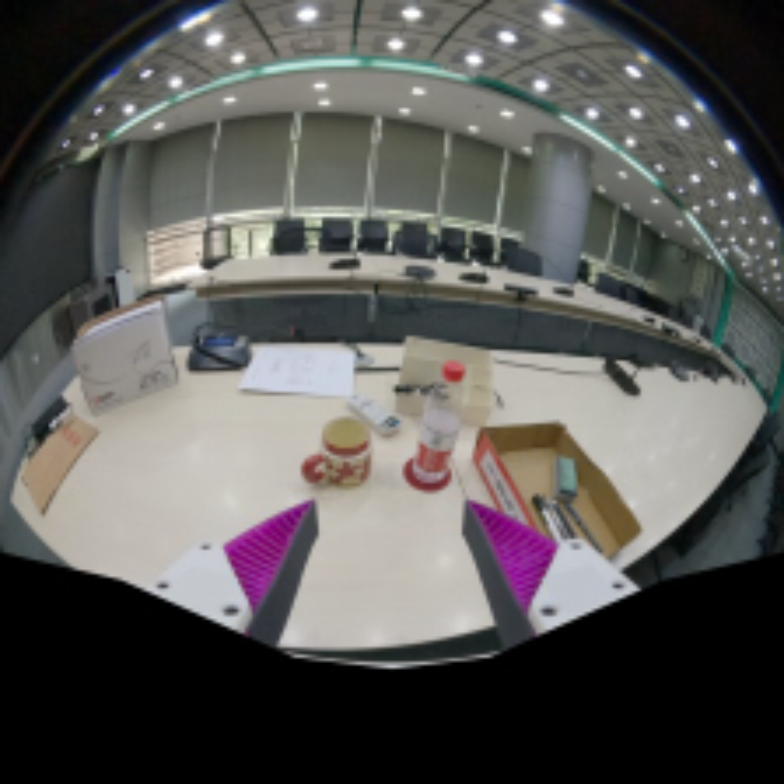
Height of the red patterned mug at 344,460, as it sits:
9.3 cm
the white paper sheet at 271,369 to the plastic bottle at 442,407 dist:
53.4 cm
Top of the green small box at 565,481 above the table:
3.5 cm
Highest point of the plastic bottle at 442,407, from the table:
22.2 cm
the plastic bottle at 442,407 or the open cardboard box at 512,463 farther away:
The open cardboard box
